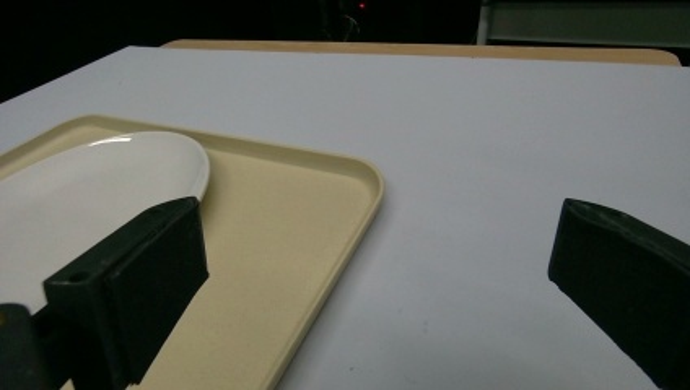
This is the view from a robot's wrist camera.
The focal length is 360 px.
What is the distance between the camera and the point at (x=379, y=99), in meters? I'd say 0.362 m.
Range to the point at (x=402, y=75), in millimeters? About 398 mm from the camera.
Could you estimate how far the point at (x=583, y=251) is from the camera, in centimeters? That's 8.1 cm.
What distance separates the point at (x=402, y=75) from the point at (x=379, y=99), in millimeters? Approximately 60 mm.
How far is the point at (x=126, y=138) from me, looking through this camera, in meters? Maybe 0.334 m.
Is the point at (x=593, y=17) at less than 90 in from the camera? Yes.
